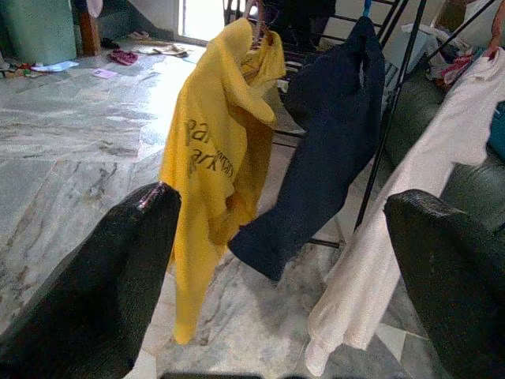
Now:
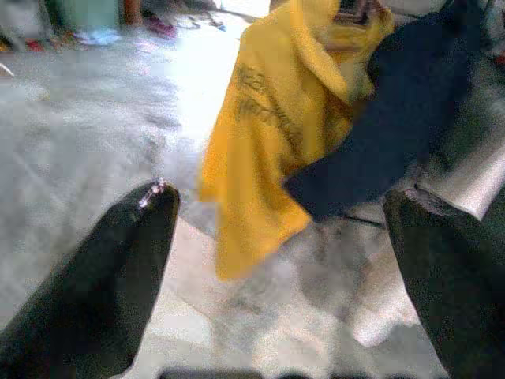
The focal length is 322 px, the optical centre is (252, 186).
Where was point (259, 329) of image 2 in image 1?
[206, 362]
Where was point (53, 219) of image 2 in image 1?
out of view
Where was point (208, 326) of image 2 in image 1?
[151, 363]
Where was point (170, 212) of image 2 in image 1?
on the gripper
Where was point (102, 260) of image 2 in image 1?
on the gripper
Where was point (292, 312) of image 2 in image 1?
[242, 341]
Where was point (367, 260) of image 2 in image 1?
[321, 281]
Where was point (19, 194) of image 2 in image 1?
out of view
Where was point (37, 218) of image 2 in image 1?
out of view
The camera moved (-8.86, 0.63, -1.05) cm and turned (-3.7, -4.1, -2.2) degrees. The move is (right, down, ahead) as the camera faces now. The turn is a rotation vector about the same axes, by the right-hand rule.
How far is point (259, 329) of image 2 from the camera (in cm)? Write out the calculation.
In image 1: (206, 362)
Lens distortion: small
Corrected for the turn = (206, 362) rotated by (3.7, 4.1, 2.2) degrees = (224, 333)
Disparity in x = 224 − 259 = -35 px
Pixels from centre = 224 − 252 = -28 px
Depth = (focal length × move right − pixels from centre × move ahead) ÷ disparity = (322 × (-8.86) − (-28) × (-1.05)) ÷ (-35) = (-2852.92 − 29.4) ÷ (-35) = -2882.32 ÷ (-35) = 82.4 cm
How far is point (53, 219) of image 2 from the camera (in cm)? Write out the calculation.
In image 1: out of view, so can't triangulate
Depth ≈ 97.6 cm
